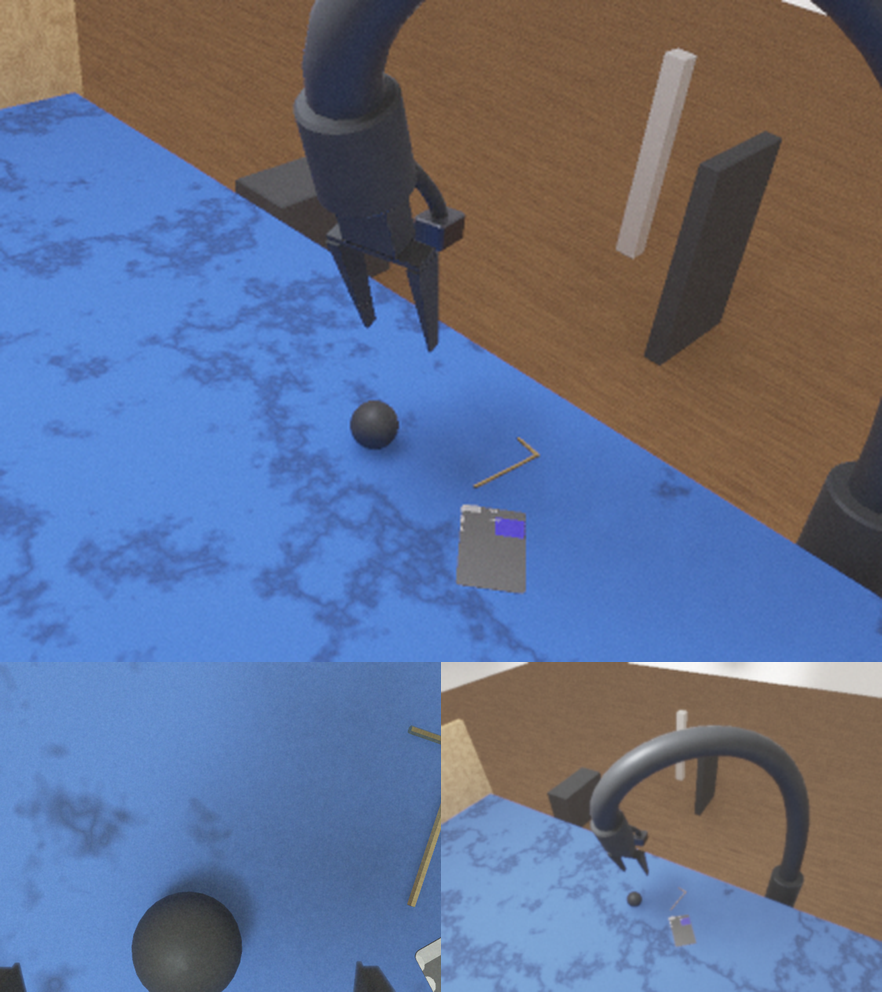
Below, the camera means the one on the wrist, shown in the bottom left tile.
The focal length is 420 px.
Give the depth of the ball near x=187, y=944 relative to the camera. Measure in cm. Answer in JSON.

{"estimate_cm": 15}

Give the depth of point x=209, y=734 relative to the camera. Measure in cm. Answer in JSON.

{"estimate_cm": 18}

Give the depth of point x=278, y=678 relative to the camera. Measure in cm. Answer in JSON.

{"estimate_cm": 18}

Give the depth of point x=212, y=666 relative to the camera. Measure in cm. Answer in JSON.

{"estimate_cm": 18}

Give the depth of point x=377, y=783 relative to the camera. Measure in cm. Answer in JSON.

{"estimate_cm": 19}

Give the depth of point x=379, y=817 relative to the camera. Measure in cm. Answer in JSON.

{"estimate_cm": 19}

